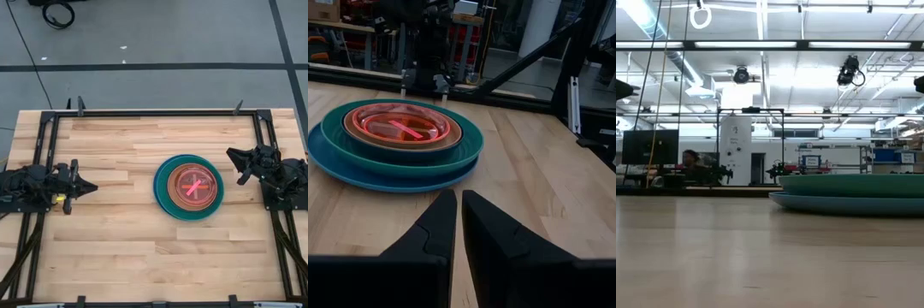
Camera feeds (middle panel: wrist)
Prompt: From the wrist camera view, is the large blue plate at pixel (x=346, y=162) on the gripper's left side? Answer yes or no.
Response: yes

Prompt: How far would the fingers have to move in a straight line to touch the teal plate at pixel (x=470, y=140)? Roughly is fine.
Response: about 35 centimetres

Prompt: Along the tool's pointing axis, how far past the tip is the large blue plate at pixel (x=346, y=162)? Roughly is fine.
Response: about 24 centimetres

